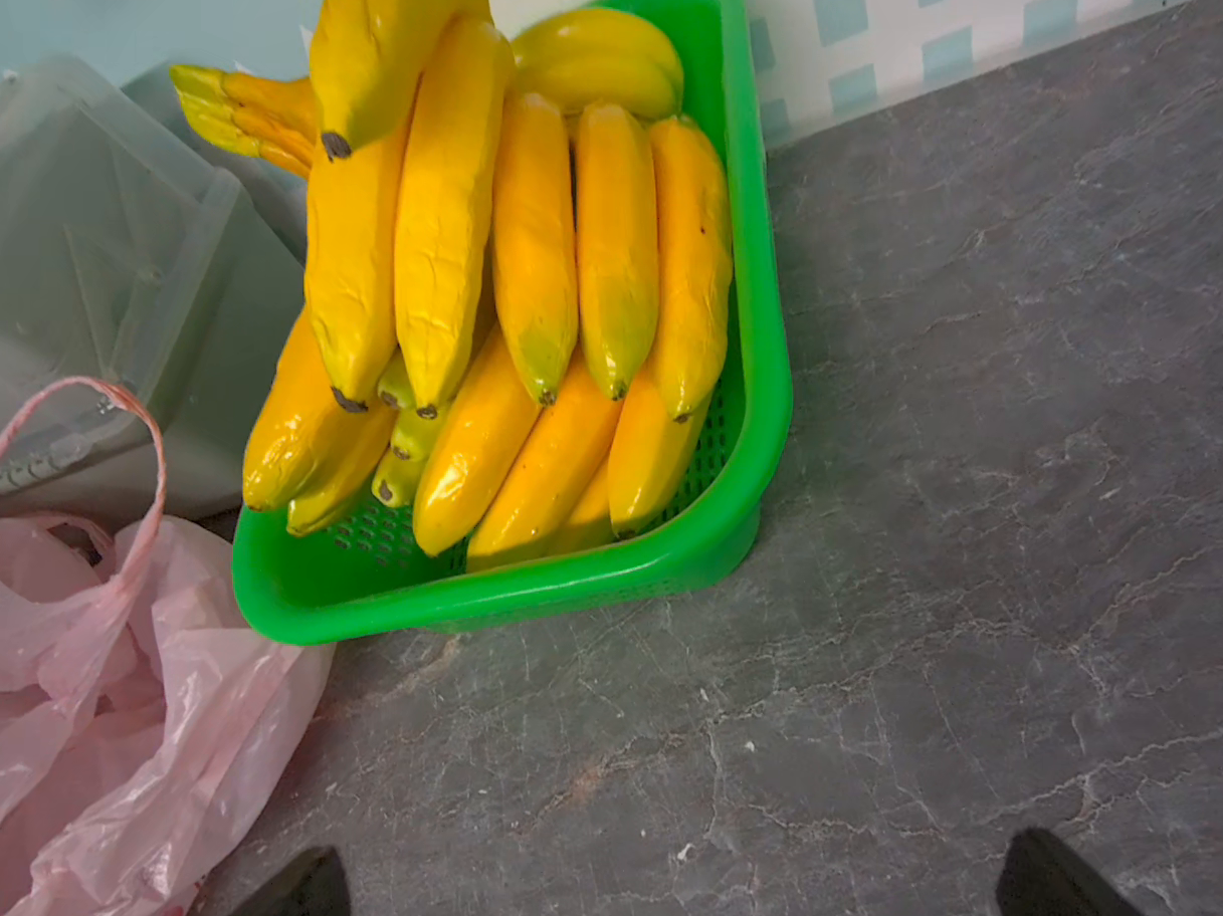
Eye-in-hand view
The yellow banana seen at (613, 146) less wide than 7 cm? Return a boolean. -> True
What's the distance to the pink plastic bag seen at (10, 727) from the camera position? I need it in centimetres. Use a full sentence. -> From the lens, the pink plastic bag seen at (10, 727) is about 32.5 cm away.
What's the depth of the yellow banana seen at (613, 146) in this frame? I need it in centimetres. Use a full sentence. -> In camera coordinates, the yellow banana seen at (613, 146) has a depth of 29.8 cm.
